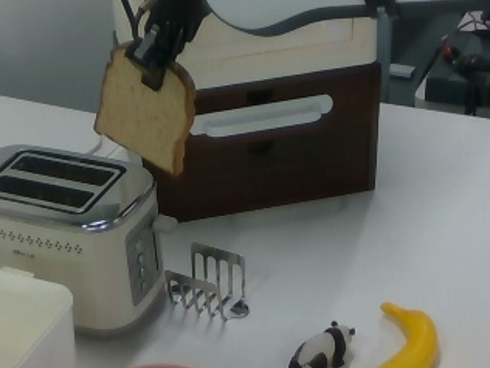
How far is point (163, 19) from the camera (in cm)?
89.3
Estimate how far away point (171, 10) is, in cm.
88.1
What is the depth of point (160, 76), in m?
0.991
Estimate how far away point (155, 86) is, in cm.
100.5
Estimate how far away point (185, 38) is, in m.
0.960
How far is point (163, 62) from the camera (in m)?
0.962
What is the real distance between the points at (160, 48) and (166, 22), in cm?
5.9
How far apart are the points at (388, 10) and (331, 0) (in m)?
0.041
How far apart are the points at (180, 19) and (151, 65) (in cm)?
5.8
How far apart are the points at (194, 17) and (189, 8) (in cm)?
1.4
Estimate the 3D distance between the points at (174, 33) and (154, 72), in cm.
4.5
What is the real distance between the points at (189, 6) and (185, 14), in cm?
1.0
